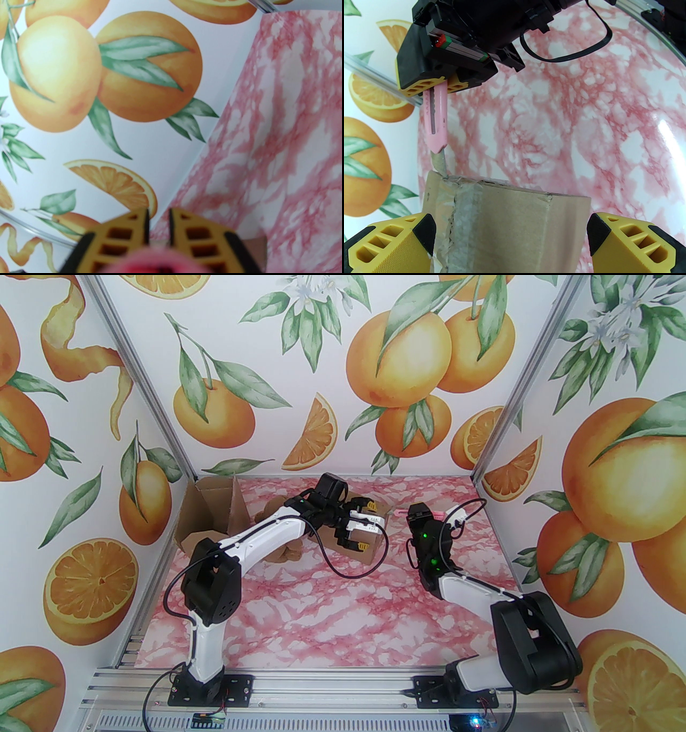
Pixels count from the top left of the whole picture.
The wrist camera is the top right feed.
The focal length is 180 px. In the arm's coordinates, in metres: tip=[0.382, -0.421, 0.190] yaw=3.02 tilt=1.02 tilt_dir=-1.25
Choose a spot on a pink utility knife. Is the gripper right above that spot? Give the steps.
Pink utility knife: at (438, 117)
Going straight down, the gripper lands at: (574, 210)
Gap right in the image ≈ -0.052 m
Gap up in the image ≈ 0.074 m
Image right, in the arm's axes = (cos(yaw), sin(yaw)) = (cos(3.02), sin(3.02)) = (-0.993, 0.121)
Image up, in the arm's axes = (-sin(yaw), cos(yaw)) = (-0.121, -0.993)
Move = gap right · image right + gap up · image up = -0.052 · (-0.993, 0.121) + 0.074 · (-0.121, -0.993) = (0.043, -0.080) m
Target = tip + move = (0.382, -0.421) + (0.043, -0.080) = (0.425, -0.501) m
Distance to move = √(0.043² + (-0.080)²) = 0.091 m
Lined up (within 0.02 m)? 0.091 ≥ 0.02, so no
